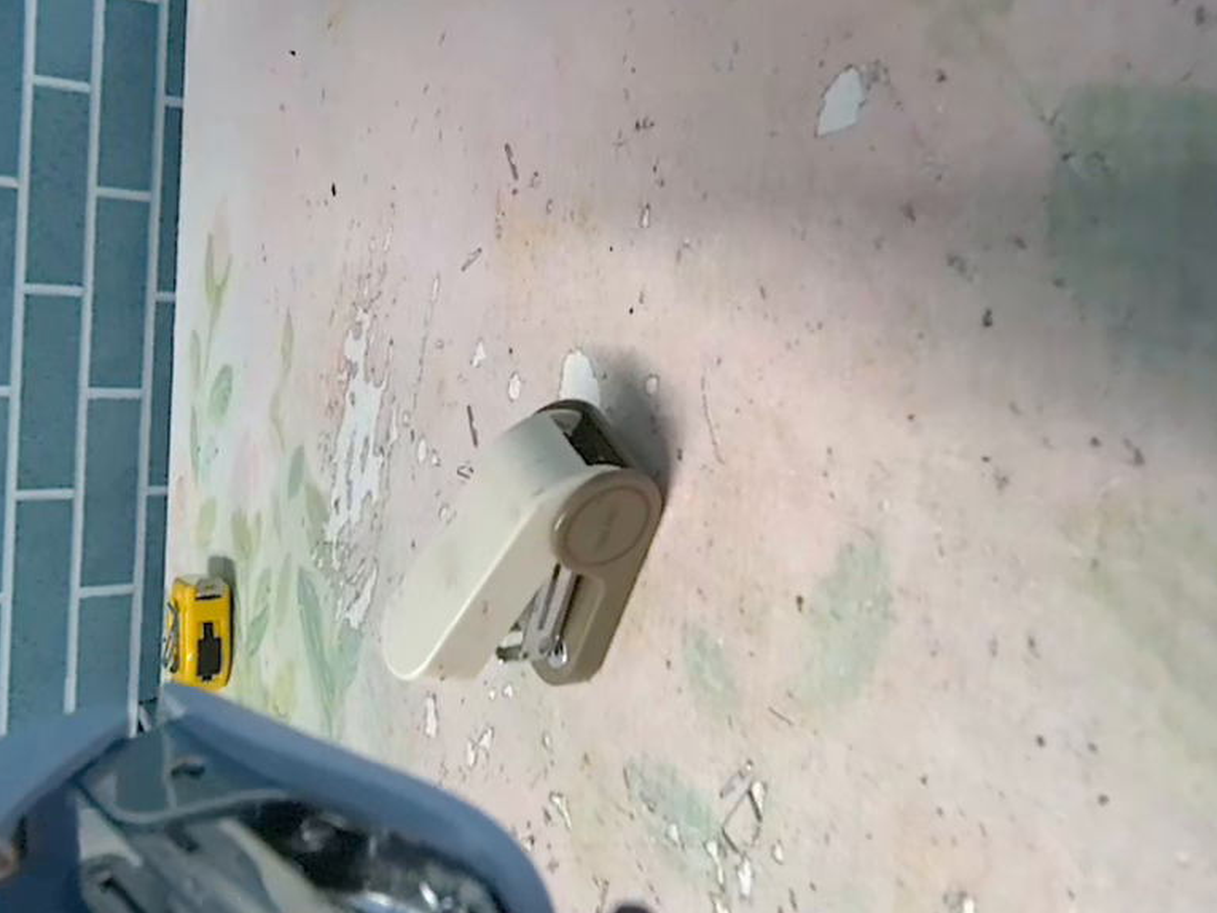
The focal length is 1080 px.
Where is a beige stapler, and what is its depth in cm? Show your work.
Position in the image: (521, 579)
Edges: (480, 668), (600, 418)
Size in pixels = sqrt((600 - 480)^2 + (668 - 418)^2) = 277 px
Actual size: about 5.8 cm
Distance = focal length * actual size / size in pixels = 1080 * 5.8 / 277 = 22.6 cm
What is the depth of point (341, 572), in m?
0.409
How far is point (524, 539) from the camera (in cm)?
22.7
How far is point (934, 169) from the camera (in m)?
0.176
